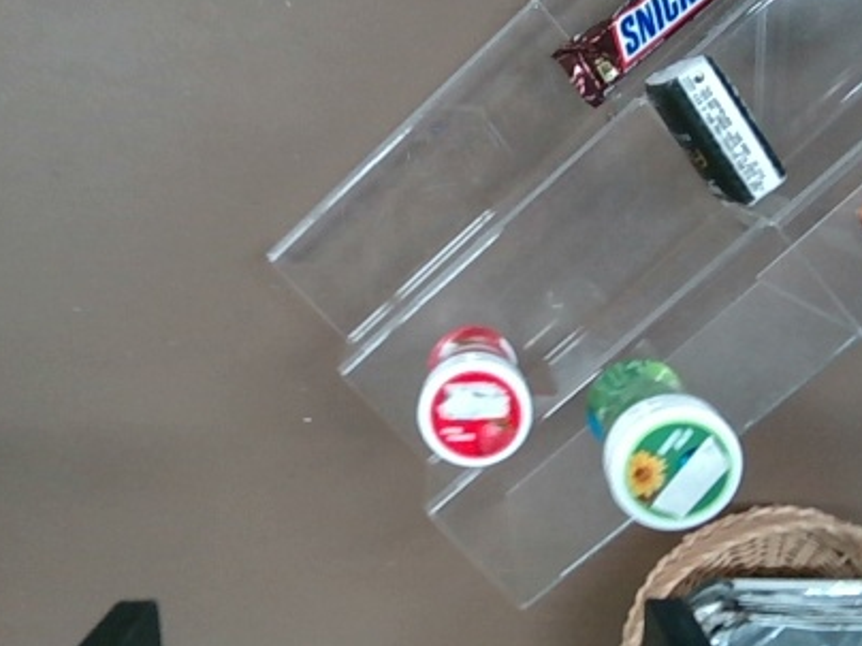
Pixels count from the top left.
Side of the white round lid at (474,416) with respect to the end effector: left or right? right
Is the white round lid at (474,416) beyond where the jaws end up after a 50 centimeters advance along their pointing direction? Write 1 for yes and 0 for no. 0
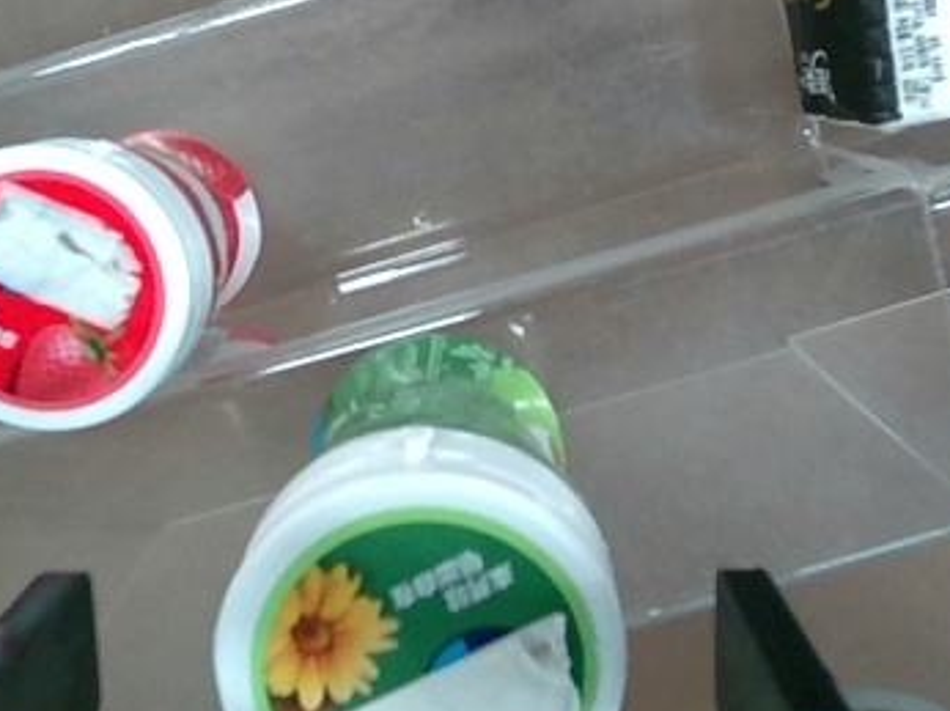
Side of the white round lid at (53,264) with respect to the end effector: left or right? left
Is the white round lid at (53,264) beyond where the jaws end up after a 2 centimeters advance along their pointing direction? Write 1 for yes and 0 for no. 1
